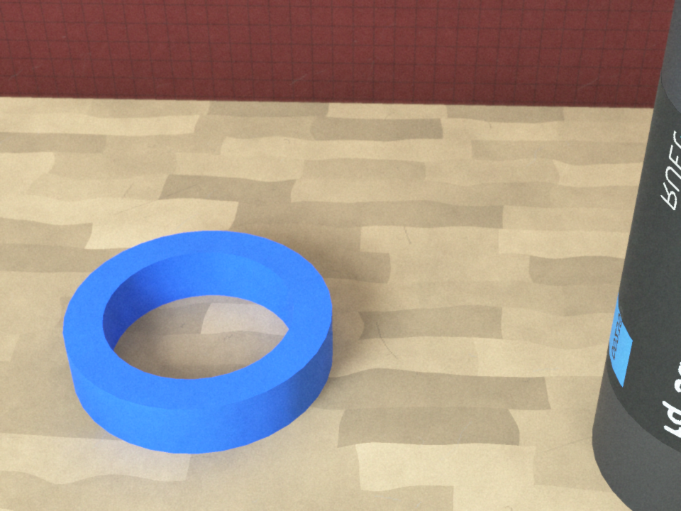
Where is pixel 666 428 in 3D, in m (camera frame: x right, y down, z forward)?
(0.106, 0.056, 0.363)

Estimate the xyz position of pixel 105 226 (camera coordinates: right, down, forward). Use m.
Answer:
(-0.112, -0.014, 0.529)

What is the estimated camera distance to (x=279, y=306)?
47.3 centimetres

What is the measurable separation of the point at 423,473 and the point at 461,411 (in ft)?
0.114

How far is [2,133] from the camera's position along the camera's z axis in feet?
1.952

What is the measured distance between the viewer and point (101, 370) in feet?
1.375

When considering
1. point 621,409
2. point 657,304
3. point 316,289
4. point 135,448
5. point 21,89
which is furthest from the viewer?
point 21,89

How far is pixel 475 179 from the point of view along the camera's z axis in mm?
556

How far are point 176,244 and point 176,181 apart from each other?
0.086 m

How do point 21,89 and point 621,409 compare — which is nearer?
point 621,409

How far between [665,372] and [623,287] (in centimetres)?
3.2

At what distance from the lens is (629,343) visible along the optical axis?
1.203 feet

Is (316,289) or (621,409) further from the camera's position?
(316,289)

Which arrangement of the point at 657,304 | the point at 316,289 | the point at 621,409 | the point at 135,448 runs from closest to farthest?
the point at 657,304
the point at 621,409
the point at 135,448
the point at 316,289

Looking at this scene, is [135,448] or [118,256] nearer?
[135,448]

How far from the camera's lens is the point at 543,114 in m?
0.604

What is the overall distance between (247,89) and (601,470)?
58.0 centimetres

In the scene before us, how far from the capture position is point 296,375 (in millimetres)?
418

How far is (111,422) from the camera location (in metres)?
0.421

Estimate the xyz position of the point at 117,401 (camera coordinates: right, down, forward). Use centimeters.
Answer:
(-8.2, 5.4, 41.0)

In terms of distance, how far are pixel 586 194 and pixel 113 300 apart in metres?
0.236

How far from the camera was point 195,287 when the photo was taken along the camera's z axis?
48.6cm

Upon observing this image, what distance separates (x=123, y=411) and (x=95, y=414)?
0.070ft
